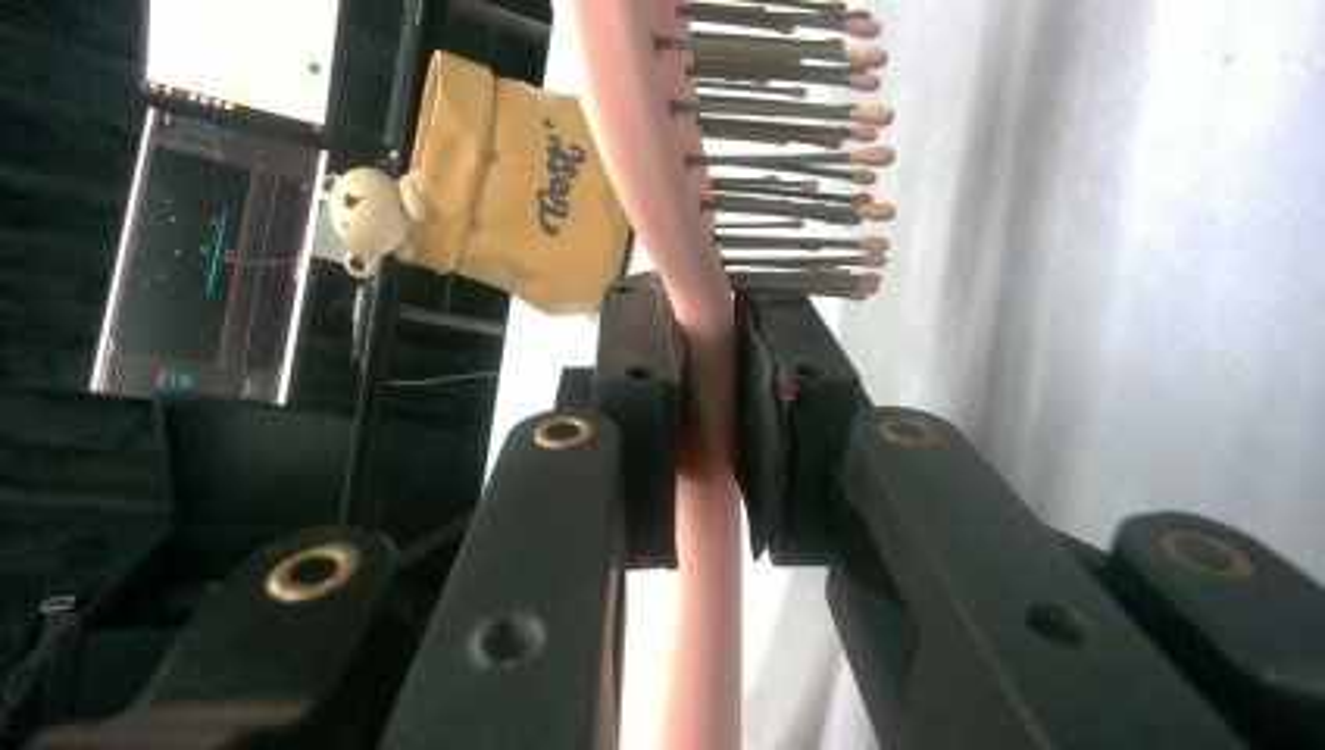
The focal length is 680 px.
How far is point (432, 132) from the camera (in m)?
0.220
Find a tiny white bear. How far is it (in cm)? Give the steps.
Location: (373, 204)
Endpoints: (335, 230), (424, 200)
Size in pixels = √((424 − 335)² + (230 − 200)²) = 94 px
Actual size ≈ 2.9 cm
Depth = focal length × actual size ÷ size in pixels = 680 × 2.9 ÷ 94 = 21.0 cm
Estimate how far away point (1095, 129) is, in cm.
9.6
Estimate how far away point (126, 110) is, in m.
1.539
